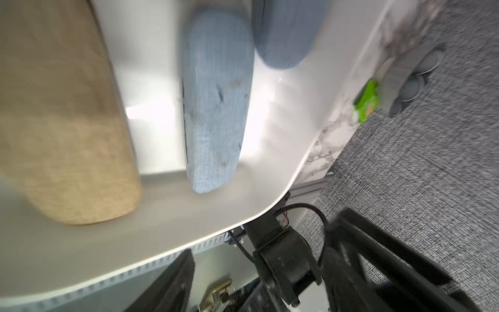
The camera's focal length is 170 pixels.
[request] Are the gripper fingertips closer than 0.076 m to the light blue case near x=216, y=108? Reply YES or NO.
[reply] NO.
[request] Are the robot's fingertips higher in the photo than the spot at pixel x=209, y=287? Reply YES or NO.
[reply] YES.
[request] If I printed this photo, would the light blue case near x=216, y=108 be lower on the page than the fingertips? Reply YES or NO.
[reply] NO.
